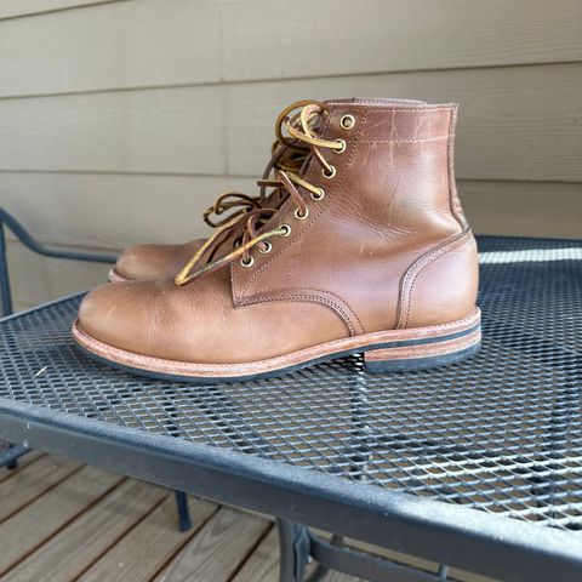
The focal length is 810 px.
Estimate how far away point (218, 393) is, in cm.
57.4
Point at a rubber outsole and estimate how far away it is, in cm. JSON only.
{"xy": [375, 354], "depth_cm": 60.7}
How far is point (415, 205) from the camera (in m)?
0.601
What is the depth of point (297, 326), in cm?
59.7
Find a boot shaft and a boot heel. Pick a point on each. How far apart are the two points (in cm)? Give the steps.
Boot shaft: pixel (370, 218), depth: about 60.0 cm
Boot heel: pixel (423, 353), depth: about 60.7 cm
Difference in the image plane: about 10.8 cm
Depth difference = 60.7 - 60.0 = 0.7 cm
Distance = sqrt(difference in the image plane^2 + depth difference^2) = sqrt(10.8^2 + 0.7^2) = 10.8 cm
